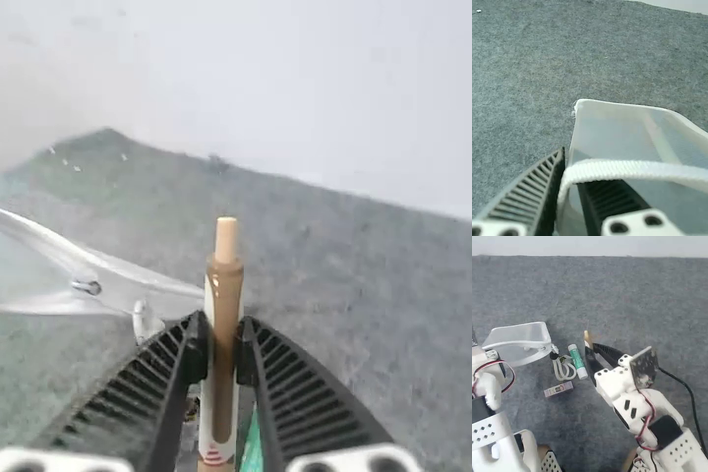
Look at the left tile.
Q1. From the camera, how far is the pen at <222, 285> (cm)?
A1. 11.5 cm.

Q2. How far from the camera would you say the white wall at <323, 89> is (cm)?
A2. 49.8 cm.

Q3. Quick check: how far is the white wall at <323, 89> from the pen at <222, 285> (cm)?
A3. 43.5 cm.

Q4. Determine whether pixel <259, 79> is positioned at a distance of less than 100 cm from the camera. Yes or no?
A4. Yes.

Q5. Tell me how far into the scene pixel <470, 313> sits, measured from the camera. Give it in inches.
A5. 14.4 in.

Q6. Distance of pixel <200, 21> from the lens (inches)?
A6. 21.5 in.

